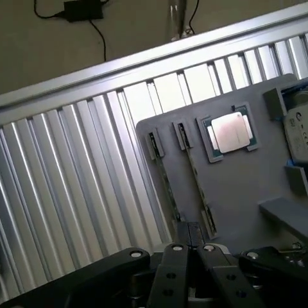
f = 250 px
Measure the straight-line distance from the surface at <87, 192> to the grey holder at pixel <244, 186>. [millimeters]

200 mm

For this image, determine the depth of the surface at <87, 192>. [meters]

0.330 m

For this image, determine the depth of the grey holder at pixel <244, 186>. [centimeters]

30.7 cm

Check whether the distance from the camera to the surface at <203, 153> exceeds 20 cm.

yes

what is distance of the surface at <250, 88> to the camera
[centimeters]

30.5 cm

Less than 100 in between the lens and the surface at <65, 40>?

yes

